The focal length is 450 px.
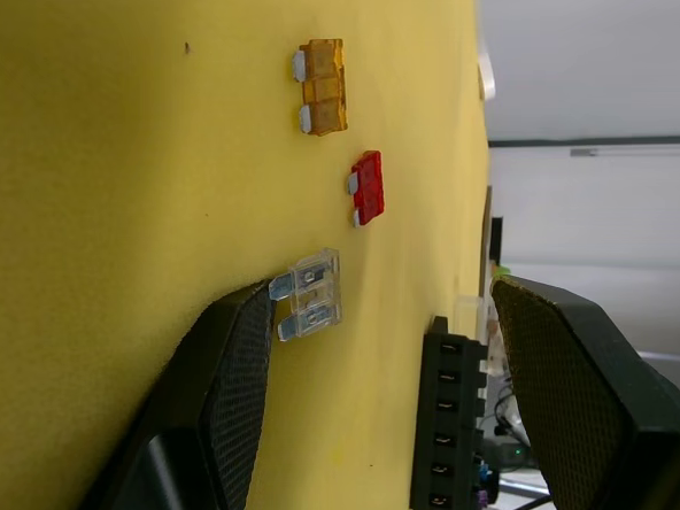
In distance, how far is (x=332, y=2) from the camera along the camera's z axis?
11.3cm

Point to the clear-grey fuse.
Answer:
(308, 295)

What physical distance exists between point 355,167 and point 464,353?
0.145m

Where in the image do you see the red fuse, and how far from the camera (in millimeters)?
(366,187), 131 millimeters

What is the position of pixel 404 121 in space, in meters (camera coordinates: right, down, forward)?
(0.025, -0.054, 0.180)

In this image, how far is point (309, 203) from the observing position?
0.108 metres

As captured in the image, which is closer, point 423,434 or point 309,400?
point 309,400

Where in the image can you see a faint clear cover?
(472, 315)

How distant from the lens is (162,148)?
0.065 m

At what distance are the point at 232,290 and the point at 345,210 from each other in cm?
5.3

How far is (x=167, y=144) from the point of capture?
0.066m

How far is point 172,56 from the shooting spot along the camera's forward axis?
0.214ft

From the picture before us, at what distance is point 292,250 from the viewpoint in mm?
102

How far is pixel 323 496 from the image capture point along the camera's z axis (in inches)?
4.55

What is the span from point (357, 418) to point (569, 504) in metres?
0.077

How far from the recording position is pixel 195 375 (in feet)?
0.212

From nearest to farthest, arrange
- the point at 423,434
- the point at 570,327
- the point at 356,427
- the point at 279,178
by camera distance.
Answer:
the point at 570,327 < the point at 279,178 < the point at 356,427 < the point at 423,434

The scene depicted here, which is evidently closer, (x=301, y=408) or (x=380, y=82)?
(x=301, y=408)

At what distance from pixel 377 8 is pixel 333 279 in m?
0.091

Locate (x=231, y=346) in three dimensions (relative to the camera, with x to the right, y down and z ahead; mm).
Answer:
(-17, 14, 70)
